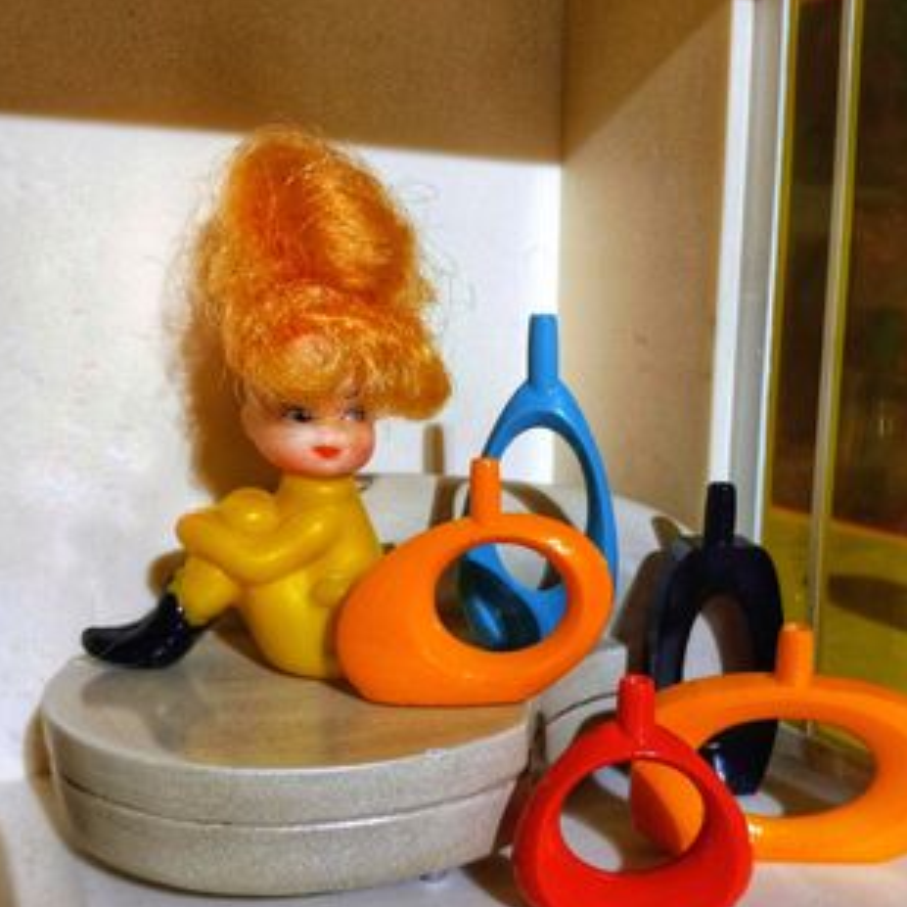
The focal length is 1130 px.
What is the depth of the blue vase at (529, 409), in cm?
20.7
